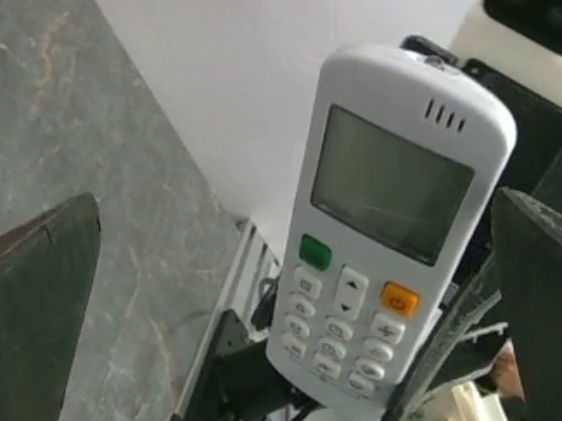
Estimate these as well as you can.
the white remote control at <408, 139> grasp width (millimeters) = 44
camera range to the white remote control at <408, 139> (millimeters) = 156
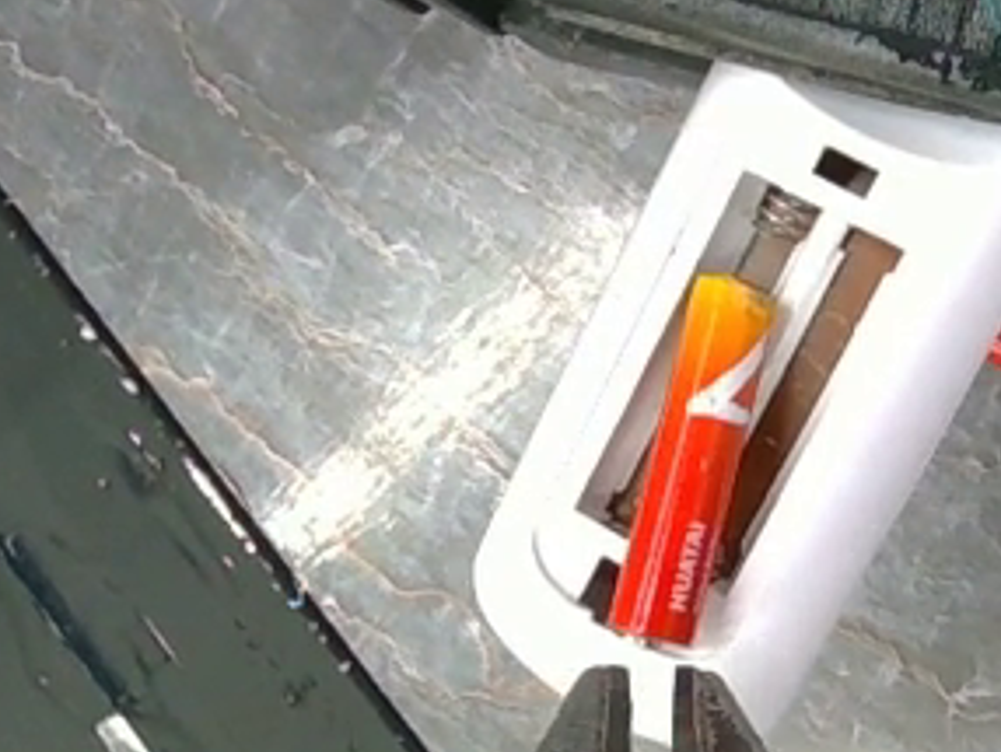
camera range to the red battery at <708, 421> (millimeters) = 156
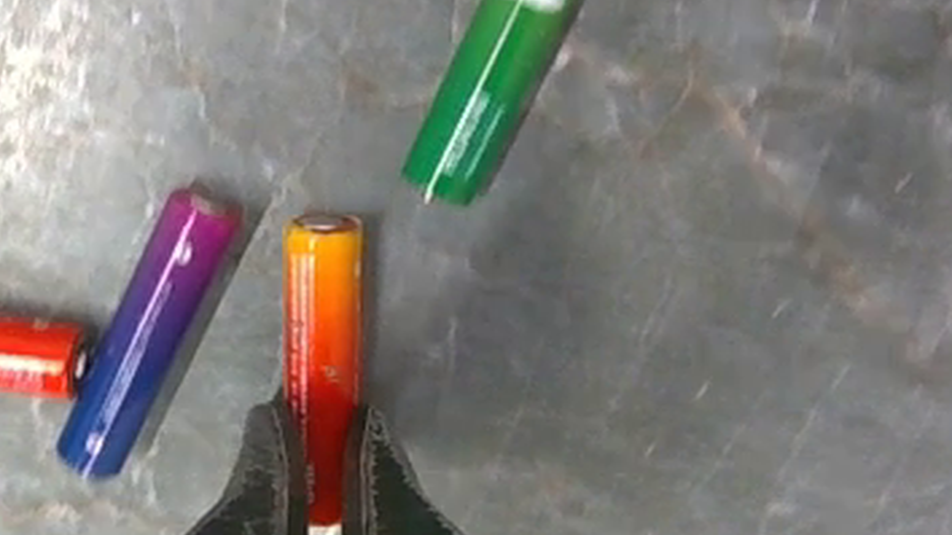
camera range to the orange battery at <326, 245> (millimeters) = 136
